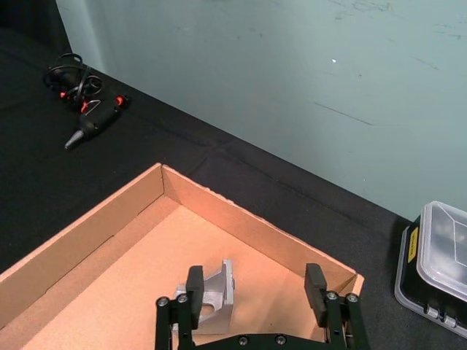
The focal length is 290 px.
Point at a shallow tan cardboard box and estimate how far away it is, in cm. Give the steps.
Pixel: (85, 291)
Opposite edges: (22, 259), (323, 253)
Span in the image = √((323 − 22)² + (259 − 253)²) = 301 px
Real span ≈ 21.5 cm
Depth = focal length × real span / span in the image = 290 × 21.5 / 301 = 20.7 cm
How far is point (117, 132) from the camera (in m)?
0.365
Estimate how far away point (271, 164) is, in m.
0.353
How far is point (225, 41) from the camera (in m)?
0.627
